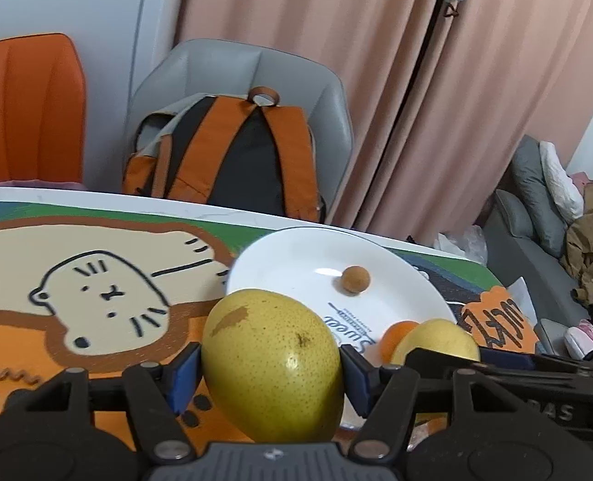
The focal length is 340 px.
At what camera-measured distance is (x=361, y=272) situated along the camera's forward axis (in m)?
0.316

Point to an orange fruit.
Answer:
(397,335)

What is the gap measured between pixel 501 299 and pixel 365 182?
4.021ft

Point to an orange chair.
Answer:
[1,111]

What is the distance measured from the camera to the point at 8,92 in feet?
1.856

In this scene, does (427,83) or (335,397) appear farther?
(427,83)

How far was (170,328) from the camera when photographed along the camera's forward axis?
0.241 m

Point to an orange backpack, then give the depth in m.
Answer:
[239, 157], 0.590 m

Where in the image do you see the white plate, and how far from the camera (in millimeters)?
(299, 257), 316 millimeters

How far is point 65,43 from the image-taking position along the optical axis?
602mm

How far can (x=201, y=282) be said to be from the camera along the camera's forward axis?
28.9cm

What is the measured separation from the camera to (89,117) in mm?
777

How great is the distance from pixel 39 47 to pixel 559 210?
7.895ft

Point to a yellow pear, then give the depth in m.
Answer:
(271, 362), 0.114 m

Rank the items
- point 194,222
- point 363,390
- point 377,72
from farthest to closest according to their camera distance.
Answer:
1. point 377,72
2. point 194,222
3. point 363,390

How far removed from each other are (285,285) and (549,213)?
197.0 centimetres

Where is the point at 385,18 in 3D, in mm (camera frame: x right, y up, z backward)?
(384, 935, -1171)

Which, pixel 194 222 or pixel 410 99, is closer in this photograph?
pixel 194 222

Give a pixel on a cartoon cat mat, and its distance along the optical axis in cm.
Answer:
(47, 285), 22.9 cm

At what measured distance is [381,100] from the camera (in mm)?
1384

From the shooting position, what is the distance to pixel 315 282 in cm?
31.6

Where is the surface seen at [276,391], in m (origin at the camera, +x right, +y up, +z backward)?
(-0.007, -0.052, -0.110)

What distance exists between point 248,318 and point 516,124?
2.039 m
